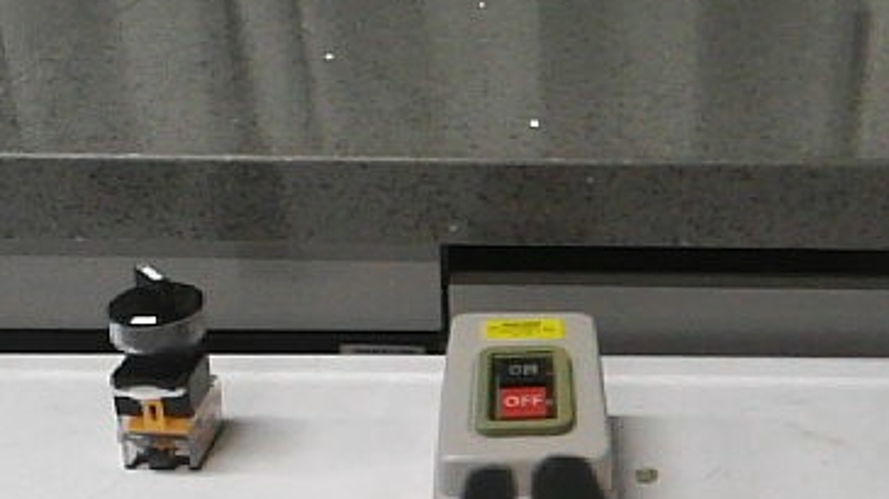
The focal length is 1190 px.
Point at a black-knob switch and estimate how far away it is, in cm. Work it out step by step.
Pixel: (159, 371)
Edges: (153, 267), (173, 466)
Apparent size = √((173 − 153)² + (466 − 267)²) = 200 px
True size ≈ 7.4 cm
Distance = focal length × true size ÷ apparent size = 1190 × 7.4 ÷ 200 = 44.0 cm
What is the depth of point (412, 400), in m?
0.492
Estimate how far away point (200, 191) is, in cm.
48.4
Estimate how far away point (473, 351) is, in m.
0.431
